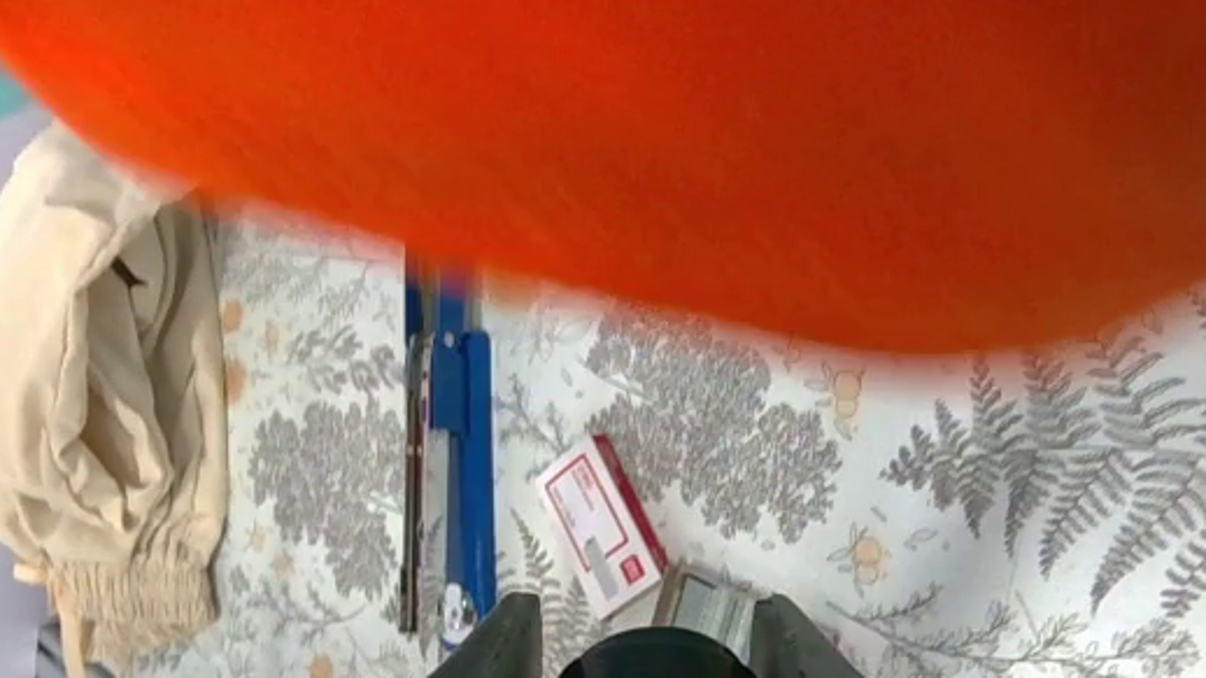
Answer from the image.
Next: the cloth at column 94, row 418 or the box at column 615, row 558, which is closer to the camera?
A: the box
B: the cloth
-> A
